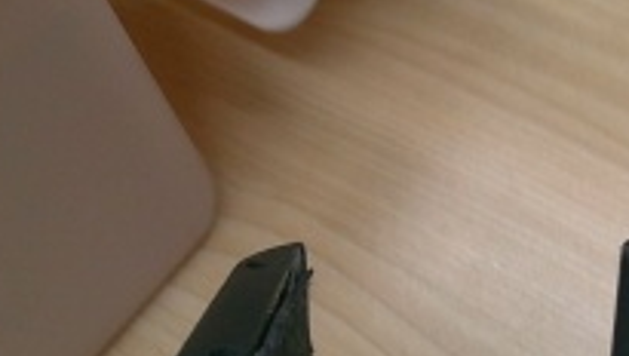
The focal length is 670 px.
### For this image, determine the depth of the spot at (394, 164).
242 millimeters

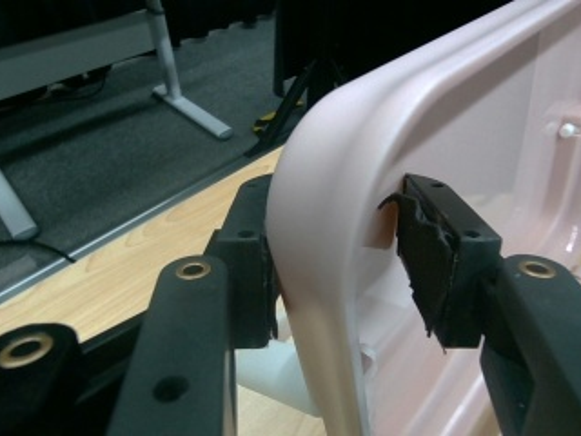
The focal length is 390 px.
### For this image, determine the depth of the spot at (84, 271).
373 millimeters

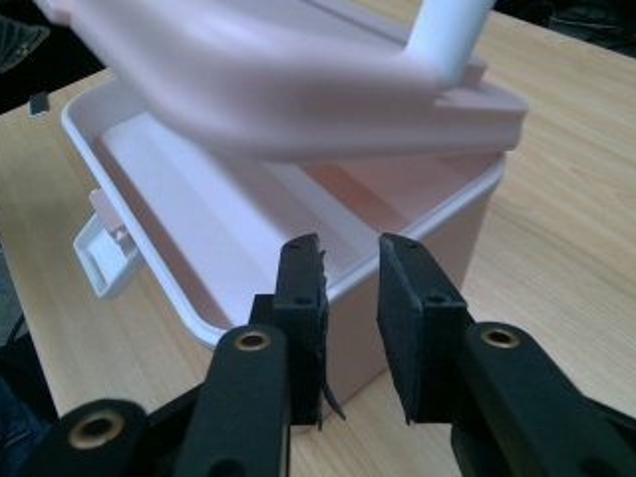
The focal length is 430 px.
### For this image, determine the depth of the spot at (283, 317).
76 millimeters

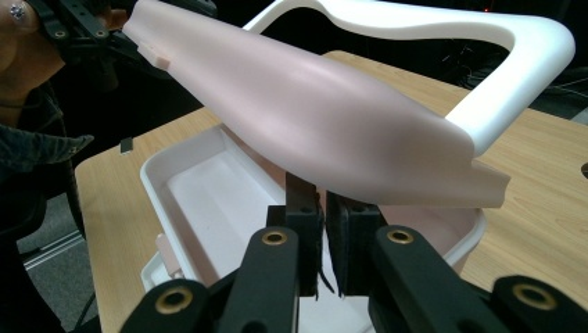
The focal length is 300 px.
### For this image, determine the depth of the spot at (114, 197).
434 millimeters

